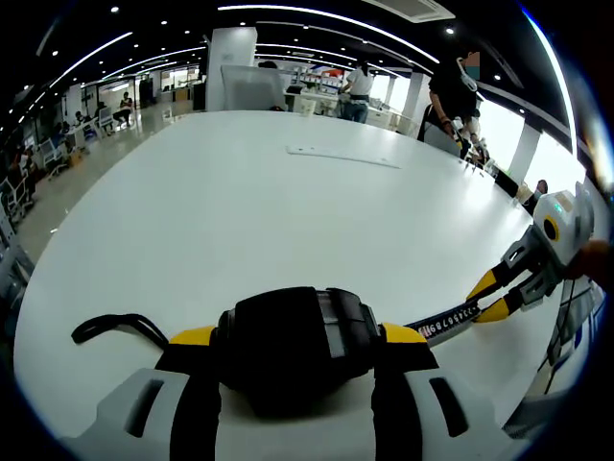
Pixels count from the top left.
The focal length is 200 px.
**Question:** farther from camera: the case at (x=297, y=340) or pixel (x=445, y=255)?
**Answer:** pixel (x=445, y=255)

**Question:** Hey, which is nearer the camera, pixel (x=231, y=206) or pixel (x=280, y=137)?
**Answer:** pixel (x=231, y=206)

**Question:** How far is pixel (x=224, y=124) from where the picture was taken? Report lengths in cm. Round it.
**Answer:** ~60 cm

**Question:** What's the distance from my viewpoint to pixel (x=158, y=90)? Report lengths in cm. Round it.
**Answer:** ~323 cm

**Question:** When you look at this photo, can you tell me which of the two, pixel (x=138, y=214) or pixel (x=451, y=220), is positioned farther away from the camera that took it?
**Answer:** pixel (x=451, y=220)

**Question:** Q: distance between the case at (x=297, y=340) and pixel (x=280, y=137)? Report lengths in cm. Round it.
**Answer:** ~54 cm

